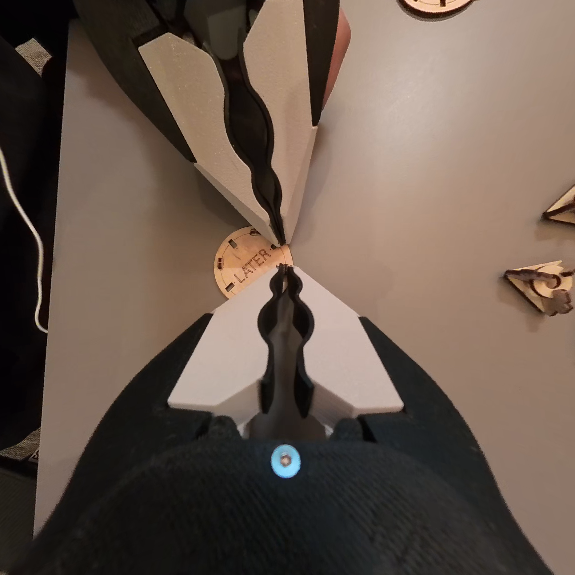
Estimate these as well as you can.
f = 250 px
Operator: Roughly how much farther back than point <491, 444> is point <4, 160> (centimetres)? Digits only.
Robot: 3.5
Operator: Roughly how much farther back than point <229, 66> is point <73, 437> (centimetres)? Digits only.
Robot: 4.2
Operator: Roughly how much farther back than point <392, 421> is point <545, 429> (centimetres)? Digits only.
Robot: 7.5
Operator: How far away does point <265, 280> sit from the point where this was shot (centimetres)? Digits only.
Robot: 11.7
Operator: Taking depth into account, what's the distance between point <392, 421> and point <4, 160> (centimetres)? Digits only.
Robot: 27.8
Operator: Distance from point <545, 429> to point <229, 66> (centimetres)? Digits only.
Robot: 26.1
